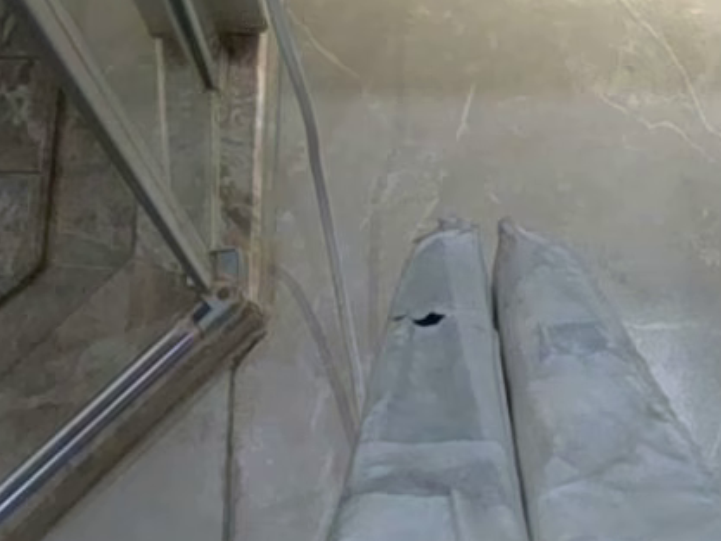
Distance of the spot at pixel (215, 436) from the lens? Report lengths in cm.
63.6 cm

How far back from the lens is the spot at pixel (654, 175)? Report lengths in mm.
683 mm

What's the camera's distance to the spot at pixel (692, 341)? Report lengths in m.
0.653 m

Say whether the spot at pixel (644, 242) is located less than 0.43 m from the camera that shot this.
No

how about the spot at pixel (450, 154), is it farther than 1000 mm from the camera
No

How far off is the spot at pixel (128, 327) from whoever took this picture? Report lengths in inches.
24.5 in

